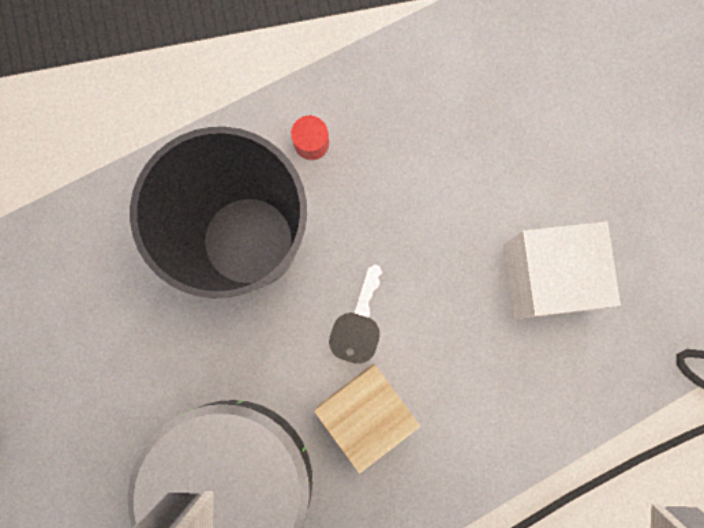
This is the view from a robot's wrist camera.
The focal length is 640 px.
In this image, is the can at pixel (240, 478) over 50 centimeters away from the camera? Reply YES or NO.
Answer:
NO
the camera and the block at pixel (366, 418) less than 10 centimeters apart? Reply YES or NO.
Answer:
NO
Tell me the distance from the viewpoint to the cup at pixel (218, 212).
Answer:
Maybe 35.0 centimeters.
Taking 15 centimeters as the threshold, is the surface at (294, 268) beyond it from the camera? Reply YES or NO.
Answer:
YES
What distance separates the key at pixel (358, 326) from the camera?
Answer:
Around 34.2 centimeters.
